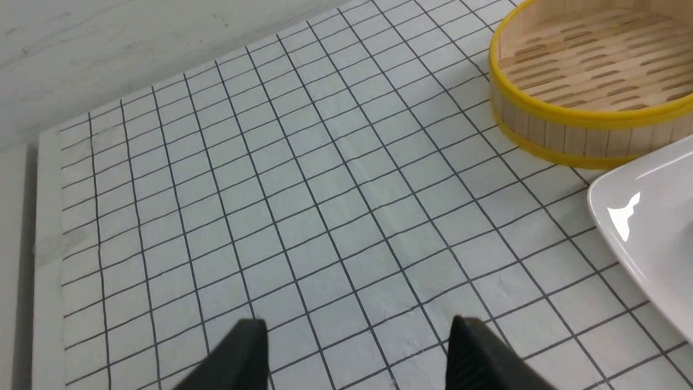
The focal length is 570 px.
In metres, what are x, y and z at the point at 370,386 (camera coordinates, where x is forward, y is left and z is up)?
(0.474, -0.020, -0.160)

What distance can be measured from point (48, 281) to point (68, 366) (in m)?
0.128

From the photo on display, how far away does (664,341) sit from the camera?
0.440m

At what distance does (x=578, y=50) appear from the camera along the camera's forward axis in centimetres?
63.7

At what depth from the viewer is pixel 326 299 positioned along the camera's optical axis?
0.539 metres

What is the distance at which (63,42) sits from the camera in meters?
0.760

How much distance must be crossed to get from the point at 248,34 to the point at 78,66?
0.241 metres

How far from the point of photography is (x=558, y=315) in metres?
0.477

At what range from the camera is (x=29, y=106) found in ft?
2.637

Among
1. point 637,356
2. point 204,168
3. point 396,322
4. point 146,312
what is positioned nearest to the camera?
point 637,356

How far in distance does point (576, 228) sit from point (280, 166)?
0.331 m

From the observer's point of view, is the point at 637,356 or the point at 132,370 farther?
the point at 132,370

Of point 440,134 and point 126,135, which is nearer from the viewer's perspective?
point 440,134

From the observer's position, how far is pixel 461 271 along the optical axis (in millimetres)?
525

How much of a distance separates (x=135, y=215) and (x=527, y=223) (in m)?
0.447

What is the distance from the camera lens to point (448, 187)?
1.950 feet

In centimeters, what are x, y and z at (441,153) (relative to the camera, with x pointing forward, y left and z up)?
(62.7, -10.4, 4.6)

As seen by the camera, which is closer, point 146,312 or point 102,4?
point 146,312

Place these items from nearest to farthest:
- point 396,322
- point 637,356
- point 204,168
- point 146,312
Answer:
point 637,356
point 396,322
point 146,312
point 204,168

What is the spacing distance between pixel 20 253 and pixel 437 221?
0.503 meters

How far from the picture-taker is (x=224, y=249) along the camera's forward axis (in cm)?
61.1

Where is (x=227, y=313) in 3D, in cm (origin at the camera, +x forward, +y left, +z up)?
(55.5, 11.7, -11.7)

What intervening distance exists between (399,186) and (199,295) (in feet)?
0.781
